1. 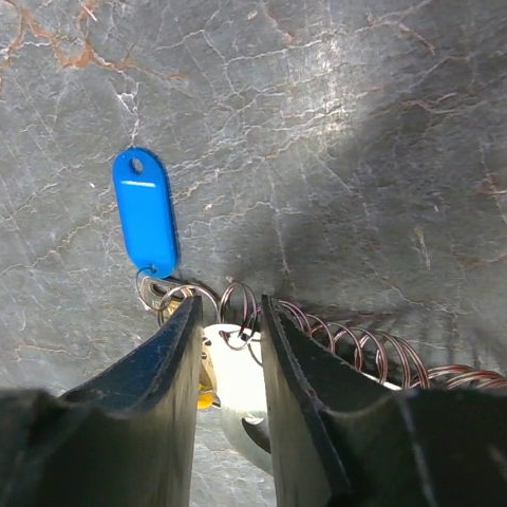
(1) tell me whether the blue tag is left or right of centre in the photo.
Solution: left
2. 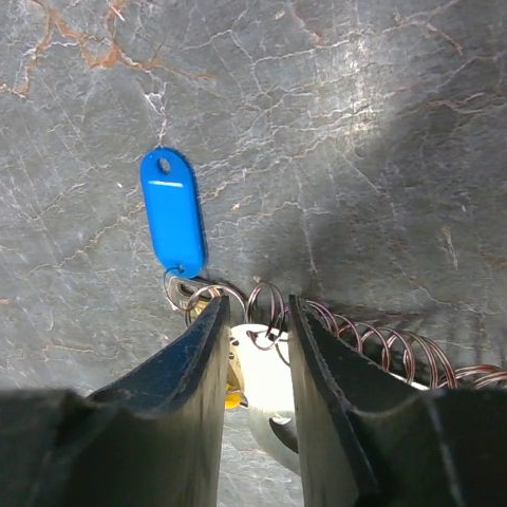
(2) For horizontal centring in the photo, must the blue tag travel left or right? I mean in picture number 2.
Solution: right
